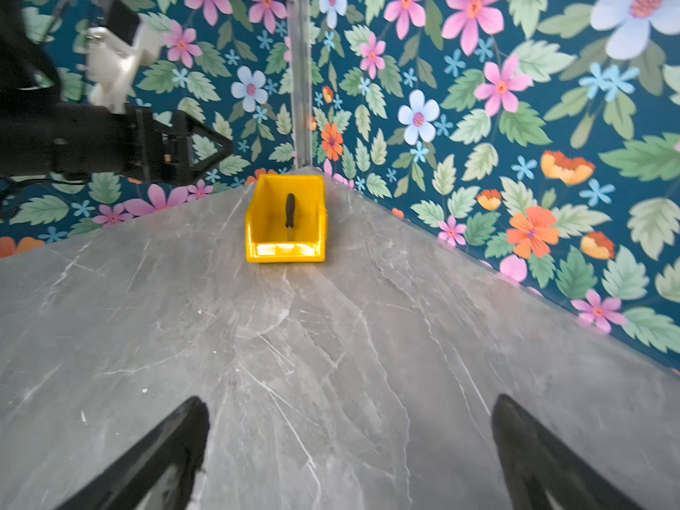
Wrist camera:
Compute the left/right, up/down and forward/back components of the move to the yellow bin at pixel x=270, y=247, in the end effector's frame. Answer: left by 0.108 meters, down by 0.109 meters and forward by 0.325 meters
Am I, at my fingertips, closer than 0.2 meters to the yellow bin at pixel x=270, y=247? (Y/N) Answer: N
